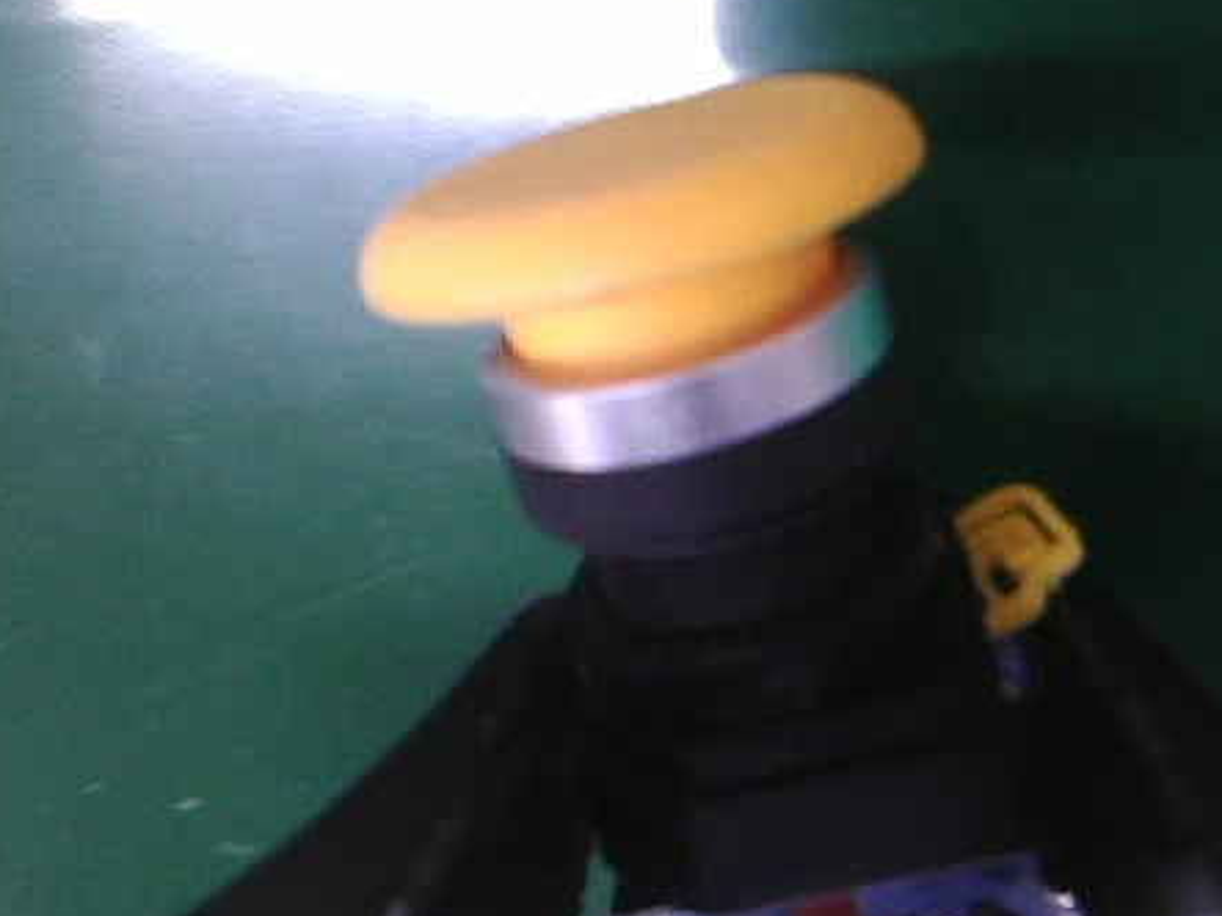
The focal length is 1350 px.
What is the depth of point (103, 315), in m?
0.140
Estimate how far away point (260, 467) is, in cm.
14.4
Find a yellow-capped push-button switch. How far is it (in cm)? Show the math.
Position in the image: (644, 244)
Edges: (379, 311), (911, 175)
Size in the image = √((911 - 379)² + (311 - 175)²) = 549 px
Real size ≈ 3.7 cm
Distance from the camera = focal length · real size / size in the image = 1350 · 3.7 / 549 = 9.1 cm
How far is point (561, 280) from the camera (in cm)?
8.4
